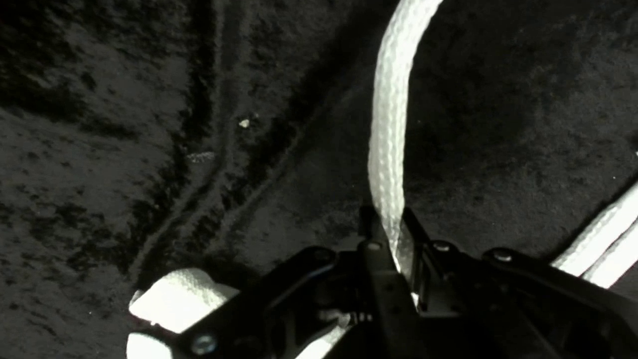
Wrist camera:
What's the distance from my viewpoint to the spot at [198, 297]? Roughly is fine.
21 cm
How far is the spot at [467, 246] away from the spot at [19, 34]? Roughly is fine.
26 cm
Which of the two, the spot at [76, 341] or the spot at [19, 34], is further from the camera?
The spot at [76, 341]
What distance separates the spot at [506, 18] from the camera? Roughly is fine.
16 cm
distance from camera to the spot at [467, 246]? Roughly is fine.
22 cm
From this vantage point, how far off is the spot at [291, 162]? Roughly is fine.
20 cm
